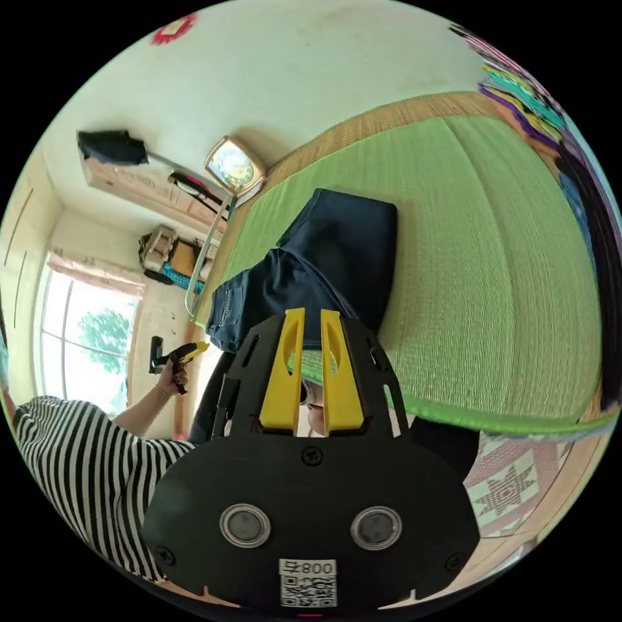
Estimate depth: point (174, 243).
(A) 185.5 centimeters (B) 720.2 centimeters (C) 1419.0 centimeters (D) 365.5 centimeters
A
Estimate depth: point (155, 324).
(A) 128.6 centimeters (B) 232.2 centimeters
B
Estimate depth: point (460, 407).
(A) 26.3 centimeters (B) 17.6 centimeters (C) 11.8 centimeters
B
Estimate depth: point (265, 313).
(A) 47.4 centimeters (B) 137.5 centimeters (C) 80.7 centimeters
A
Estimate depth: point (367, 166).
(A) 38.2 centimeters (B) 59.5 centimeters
A
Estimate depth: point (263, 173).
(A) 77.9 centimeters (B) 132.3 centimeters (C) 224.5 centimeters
A
